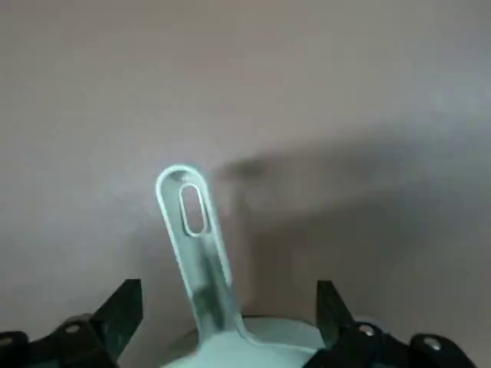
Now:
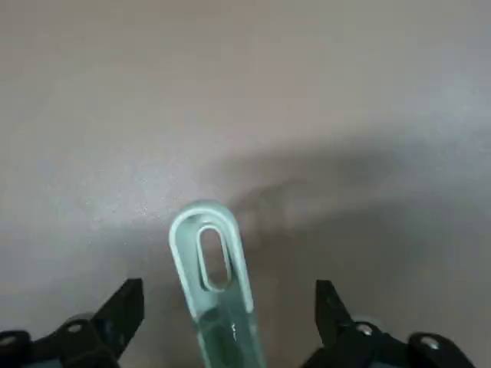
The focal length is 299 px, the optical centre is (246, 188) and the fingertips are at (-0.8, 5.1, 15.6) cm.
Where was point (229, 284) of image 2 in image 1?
[205, 231]
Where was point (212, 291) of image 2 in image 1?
[192, 236]
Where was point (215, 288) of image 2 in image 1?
[195, 233]
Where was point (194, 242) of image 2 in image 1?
[177, 196]
